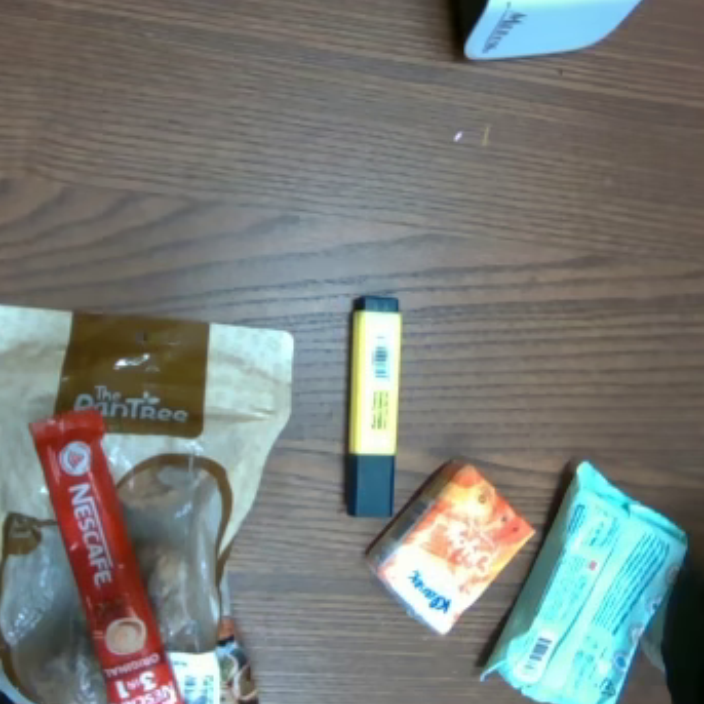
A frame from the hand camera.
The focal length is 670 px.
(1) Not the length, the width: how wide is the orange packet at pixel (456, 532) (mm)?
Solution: 75 millimetres.
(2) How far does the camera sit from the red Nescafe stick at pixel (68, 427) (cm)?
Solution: 30.8 centimetres.
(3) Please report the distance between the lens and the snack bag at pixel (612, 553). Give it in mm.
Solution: 361 millimetres.
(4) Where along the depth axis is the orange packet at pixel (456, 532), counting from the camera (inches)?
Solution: 13.6 inches.
